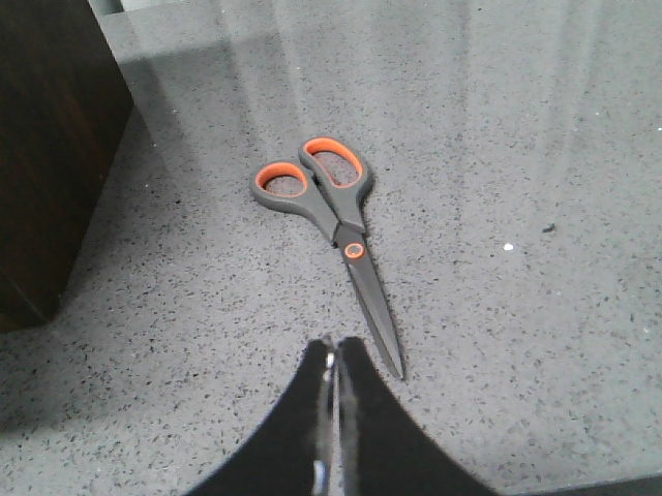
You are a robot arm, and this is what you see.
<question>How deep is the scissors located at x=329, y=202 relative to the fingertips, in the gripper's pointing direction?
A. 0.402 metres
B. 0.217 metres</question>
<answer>B</answer>
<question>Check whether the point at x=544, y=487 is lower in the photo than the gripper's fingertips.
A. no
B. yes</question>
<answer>B</answer>
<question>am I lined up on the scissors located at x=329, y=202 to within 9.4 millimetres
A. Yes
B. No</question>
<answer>B</answer>
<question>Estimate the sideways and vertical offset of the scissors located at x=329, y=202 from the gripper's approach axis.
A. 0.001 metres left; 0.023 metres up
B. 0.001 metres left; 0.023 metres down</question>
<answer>B</answer>
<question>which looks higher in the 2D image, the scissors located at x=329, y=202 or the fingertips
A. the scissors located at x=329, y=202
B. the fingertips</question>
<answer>A</answer>
